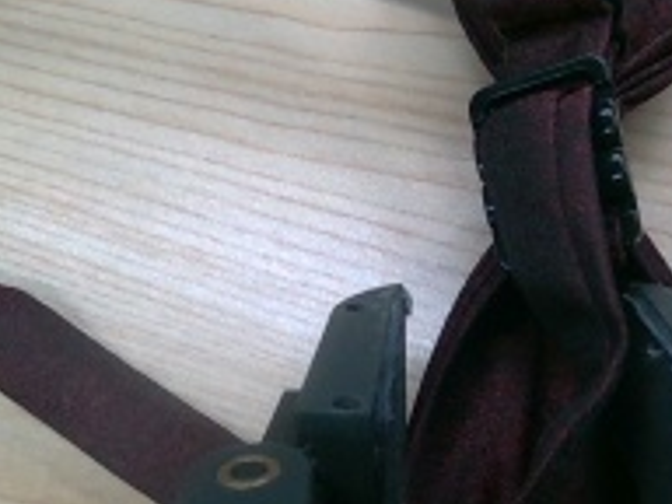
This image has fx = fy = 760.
For the point at (624, 36) versus the point at (372, 194), closer to the camera is the point at (624, 36).
From the viewpoint of this photo, the point at (96, 407) is 12.2 cm away.
The point at (337, 449) has a depth from the camera of 7.1 cm.
